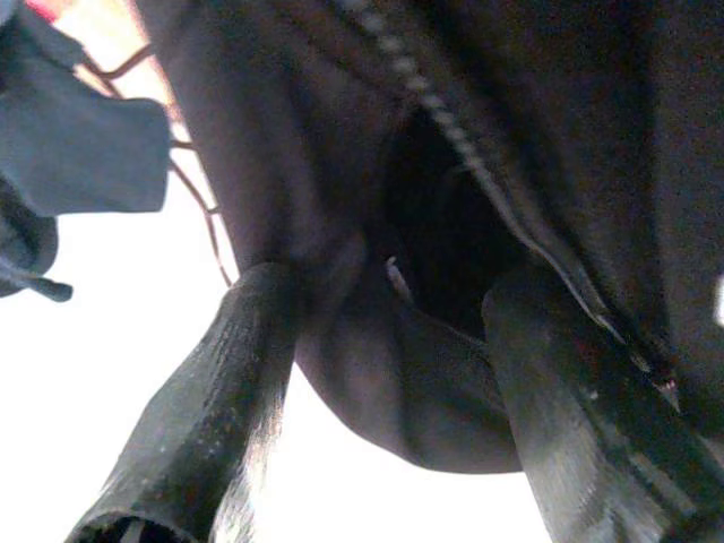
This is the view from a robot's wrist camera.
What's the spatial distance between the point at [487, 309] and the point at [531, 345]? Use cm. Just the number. 2.2
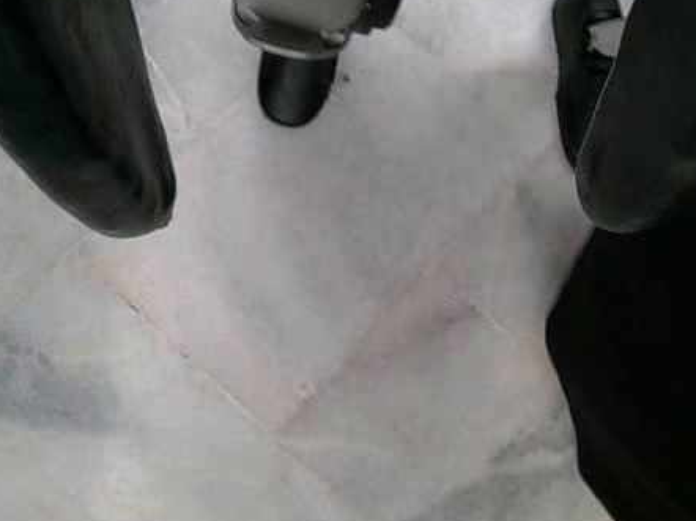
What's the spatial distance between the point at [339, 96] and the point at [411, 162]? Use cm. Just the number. 9.6
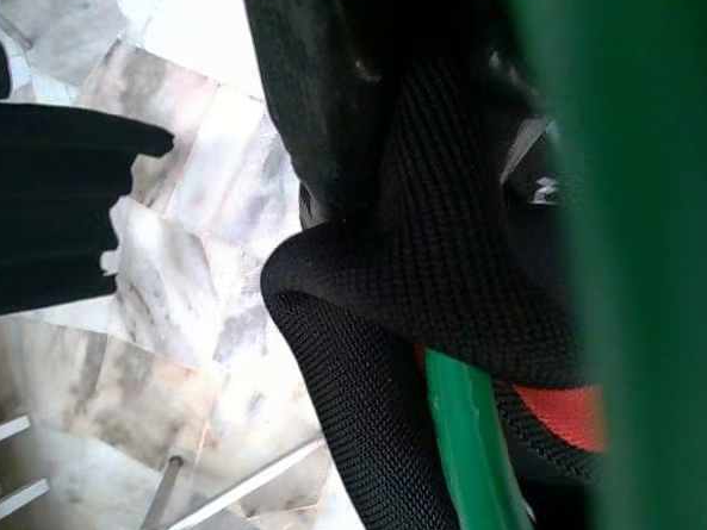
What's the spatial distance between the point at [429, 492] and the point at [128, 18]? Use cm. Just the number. 114.4
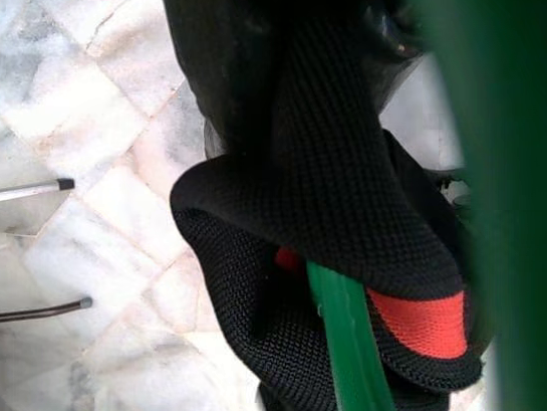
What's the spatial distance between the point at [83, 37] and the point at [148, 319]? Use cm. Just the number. 66.0
